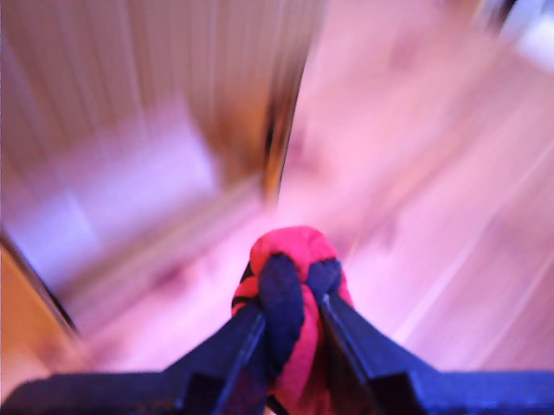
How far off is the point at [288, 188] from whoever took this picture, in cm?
Roughly 35.4 centimetres.

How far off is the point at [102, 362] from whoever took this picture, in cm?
Its depth is about 24.1 centimetres.

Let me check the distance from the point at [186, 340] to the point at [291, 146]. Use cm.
I'd say 21.6 centimetres.

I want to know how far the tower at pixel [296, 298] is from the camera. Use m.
I'd estimate 0.101 metres.

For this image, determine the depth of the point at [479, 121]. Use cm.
Approximately 45.6 centimetres.

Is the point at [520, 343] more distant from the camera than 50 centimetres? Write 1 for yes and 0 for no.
0

